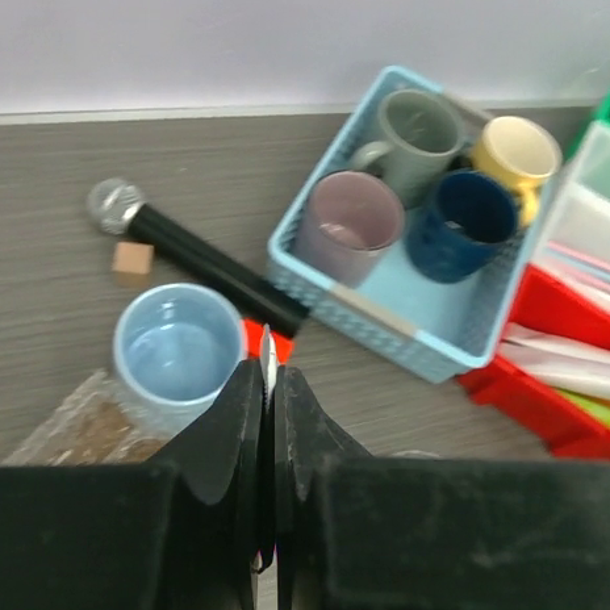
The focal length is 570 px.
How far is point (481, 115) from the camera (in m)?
0.605
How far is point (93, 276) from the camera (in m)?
0.527
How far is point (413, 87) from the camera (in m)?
0.610
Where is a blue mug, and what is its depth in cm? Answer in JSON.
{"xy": [459, 201], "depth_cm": 57.6}
